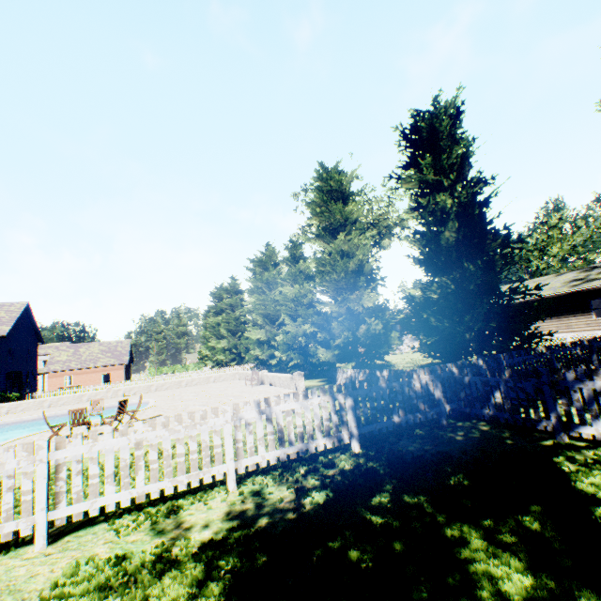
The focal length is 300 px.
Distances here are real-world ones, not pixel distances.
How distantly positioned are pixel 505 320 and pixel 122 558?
12.7 m

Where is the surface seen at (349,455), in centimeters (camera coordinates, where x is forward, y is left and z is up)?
(606, -99, -314)

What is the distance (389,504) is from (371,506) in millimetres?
306

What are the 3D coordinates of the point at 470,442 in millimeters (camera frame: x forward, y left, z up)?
(6199, -3497, -2935)

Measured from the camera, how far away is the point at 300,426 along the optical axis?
6.09 meters

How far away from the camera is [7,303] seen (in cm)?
3412

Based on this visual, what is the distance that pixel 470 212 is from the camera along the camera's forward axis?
10.9 metres

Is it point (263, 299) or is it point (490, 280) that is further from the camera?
point (263, 299)

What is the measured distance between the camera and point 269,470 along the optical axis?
595cm

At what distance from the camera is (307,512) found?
4211 mm

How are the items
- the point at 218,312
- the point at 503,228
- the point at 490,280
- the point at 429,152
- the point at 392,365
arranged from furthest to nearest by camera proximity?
the point at 218,312, the point at 392,365, the point at 429,152, the point at 503,228, the point at 490,280

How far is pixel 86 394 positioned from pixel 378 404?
87.6ft

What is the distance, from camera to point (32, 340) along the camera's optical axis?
36.9 meters

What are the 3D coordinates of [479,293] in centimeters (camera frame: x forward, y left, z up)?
(1076, -640, 25)

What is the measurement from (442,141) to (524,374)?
10.2 meters

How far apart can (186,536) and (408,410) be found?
5.29 m

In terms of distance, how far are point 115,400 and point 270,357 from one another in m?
12.4

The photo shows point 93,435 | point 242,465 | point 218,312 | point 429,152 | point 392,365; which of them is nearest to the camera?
point 93,435

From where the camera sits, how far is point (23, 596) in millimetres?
3307

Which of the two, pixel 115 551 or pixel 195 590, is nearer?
pixel 195 590

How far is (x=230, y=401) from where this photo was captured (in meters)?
15.6

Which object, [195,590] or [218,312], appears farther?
[218,312]

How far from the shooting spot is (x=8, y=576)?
12.1 feet
